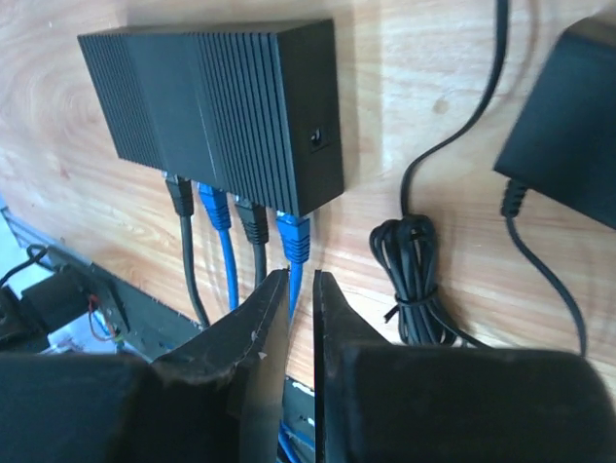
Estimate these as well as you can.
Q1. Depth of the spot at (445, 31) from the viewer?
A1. around 11.9 cm

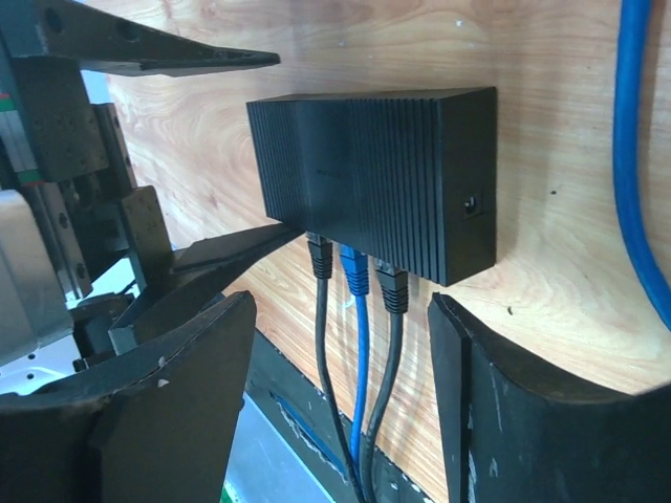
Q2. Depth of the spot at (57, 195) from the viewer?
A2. around 16.6 cm

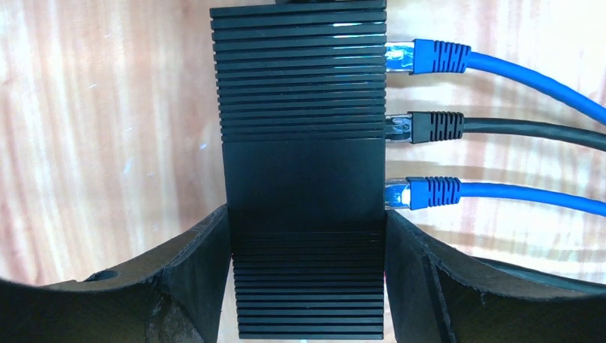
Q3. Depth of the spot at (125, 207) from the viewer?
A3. around 16.8 cm

